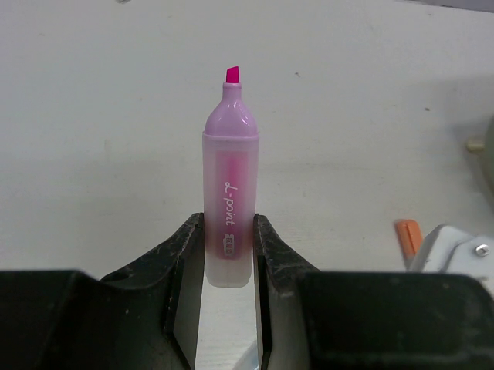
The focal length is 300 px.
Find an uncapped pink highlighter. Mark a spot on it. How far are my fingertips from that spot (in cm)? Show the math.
Where the fingertips would meet: at (230, 222), depth ~ 14.9 cm
Uncapped pink highlighter: at (231, 177), depth ~ 12.7 cm
Ahead = object depth - fingertip depth = 12.7 - 14.9 = -2.2 cm
Right of the fingertips ~ 0.1 cm
Down from the fingertips ~ -2.1 cm
Straight-line distance = sqrt(ahead**2 + right**2 + down**2) = sqrt((-2.2)**2 + 0.1**2 + (-2.1)**2) = 3.0 cm
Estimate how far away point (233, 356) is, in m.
0.301
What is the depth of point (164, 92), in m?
0.382
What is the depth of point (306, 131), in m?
0.402
